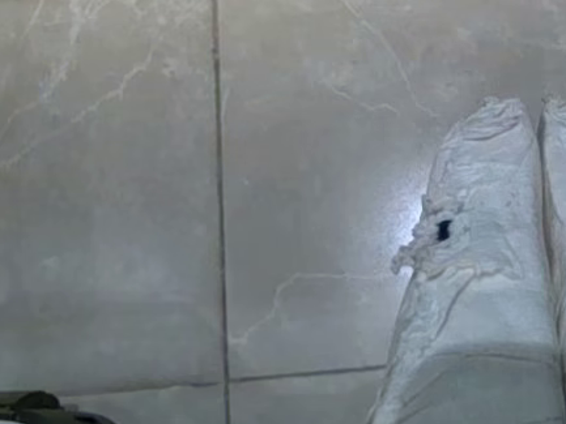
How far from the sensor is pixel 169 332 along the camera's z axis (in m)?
0.69

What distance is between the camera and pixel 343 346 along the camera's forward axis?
65.2 centimetres

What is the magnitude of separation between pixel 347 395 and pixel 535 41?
0.32m

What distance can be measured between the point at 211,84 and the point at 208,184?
3.30 inches

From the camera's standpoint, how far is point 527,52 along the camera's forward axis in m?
0.66

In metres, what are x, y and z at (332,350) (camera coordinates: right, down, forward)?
(0.039, 0.105, 0.653)

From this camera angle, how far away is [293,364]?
658 mm

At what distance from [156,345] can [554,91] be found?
367 mm

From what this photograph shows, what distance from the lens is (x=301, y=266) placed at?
2.199 ft

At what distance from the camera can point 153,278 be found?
696 millimetres

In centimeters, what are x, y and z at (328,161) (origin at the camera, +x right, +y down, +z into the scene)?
(3.7, -4.0, 68.0)

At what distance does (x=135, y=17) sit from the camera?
743mm

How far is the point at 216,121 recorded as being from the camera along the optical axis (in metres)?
0.71

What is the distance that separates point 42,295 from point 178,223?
4.61 inches

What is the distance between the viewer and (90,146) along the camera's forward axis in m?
0.73

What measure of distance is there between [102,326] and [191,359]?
0.07 meters

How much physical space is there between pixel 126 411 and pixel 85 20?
322 mm

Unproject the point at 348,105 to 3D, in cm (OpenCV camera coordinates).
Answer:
(5.3, -8.6, 68.5)
